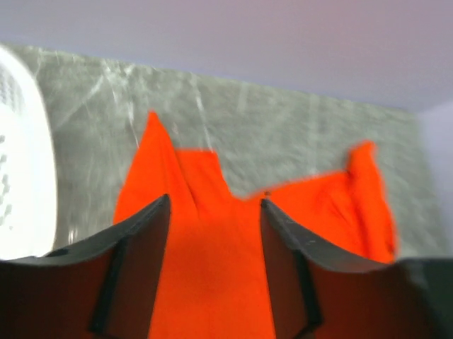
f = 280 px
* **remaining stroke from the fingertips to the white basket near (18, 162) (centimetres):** 10.4
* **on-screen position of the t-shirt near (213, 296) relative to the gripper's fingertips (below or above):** below
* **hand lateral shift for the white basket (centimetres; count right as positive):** -21.2
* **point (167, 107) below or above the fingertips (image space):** above
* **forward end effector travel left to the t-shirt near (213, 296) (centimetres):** 1.8
